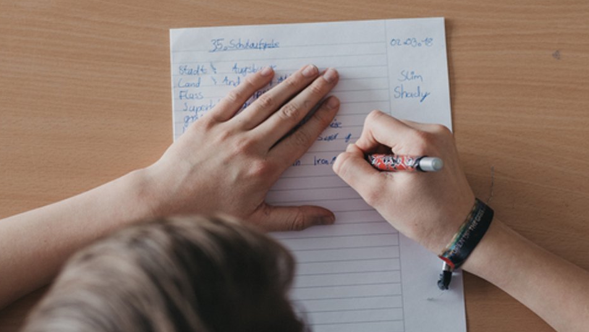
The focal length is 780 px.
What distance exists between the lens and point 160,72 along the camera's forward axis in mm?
831

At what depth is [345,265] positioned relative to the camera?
0.79 m

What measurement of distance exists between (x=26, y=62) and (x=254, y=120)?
249mm

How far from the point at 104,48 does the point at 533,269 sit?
490 millimetres

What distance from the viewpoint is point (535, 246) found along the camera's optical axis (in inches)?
30.5

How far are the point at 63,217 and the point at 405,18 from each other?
41cm

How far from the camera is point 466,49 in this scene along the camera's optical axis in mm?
850

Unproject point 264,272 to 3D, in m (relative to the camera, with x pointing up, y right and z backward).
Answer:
(-0.06, -0.02, -0.47)

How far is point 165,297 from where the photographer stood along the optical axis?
414 mm

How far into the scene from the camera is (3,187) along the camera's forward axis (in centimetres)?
79

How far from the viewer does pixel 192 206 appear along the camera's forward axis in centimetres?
78

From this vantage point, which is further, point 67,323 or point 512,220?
point 512,220

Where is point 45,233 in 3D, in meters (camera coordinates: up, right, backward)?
(-0.07, -0.24, -0.75)

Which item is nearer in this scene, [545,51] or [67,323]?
[67,323]

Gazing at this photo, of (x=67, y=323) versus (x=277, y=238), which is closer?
(x=67, y=323)

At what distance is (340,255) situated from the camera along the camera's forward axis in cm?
79

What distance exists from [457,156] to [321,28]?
197 millimetres

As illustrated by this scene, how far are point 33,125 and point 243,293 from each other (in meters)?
0.45

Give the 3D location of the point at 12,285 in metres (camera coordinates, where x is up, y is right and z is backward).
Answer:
(-0.12, -0.27, -0.74)

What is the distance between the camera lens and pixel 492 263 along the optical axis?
0.77 metres

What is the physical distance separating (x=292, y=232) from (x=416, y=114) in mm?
181
